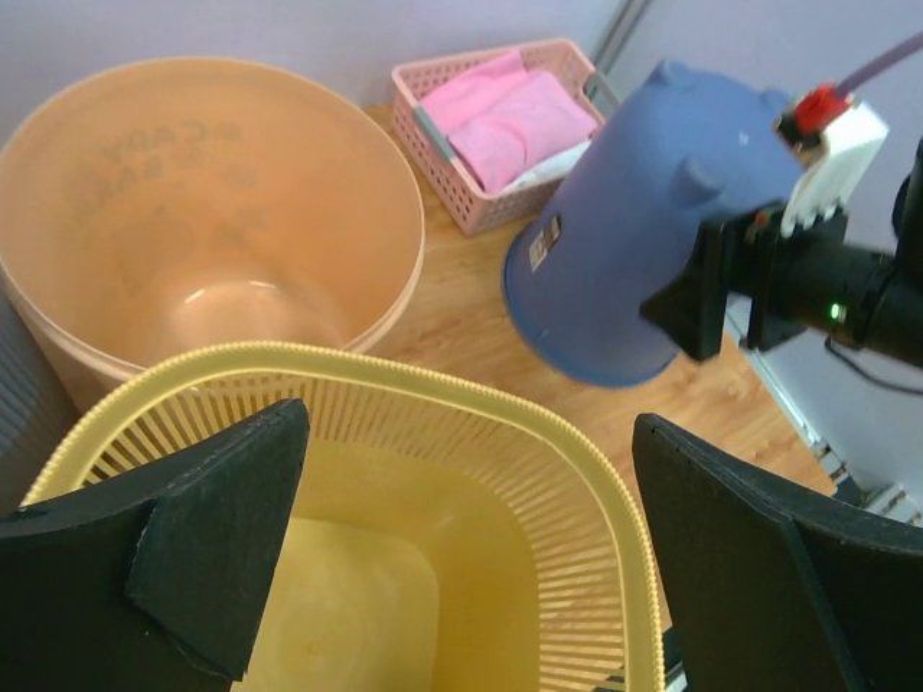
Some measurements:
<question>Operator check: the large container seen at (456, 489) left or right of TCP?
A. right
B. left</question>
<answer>B</answer>
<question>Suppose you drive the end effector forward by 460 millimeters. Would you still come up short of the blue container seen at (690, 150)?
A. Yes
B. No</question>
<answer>B</answer>
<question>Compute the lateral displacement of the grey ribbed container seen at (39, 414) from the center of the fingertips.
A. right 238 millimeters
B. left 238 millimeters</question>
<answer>B</answer>
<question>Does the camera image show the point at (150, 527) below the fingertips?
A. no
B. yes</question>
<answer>B</answer>
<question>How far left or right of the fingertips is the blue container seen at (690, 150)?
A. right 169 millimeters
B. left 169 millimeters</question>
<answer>A</answer>
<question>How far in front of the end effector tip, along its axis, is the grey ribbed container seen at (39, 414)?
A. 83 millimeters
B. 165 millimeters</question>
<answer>A</answer>
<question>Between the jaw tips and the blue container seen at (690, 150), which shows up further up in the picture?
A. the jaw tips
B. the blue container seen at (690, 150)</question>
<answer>B</answer>
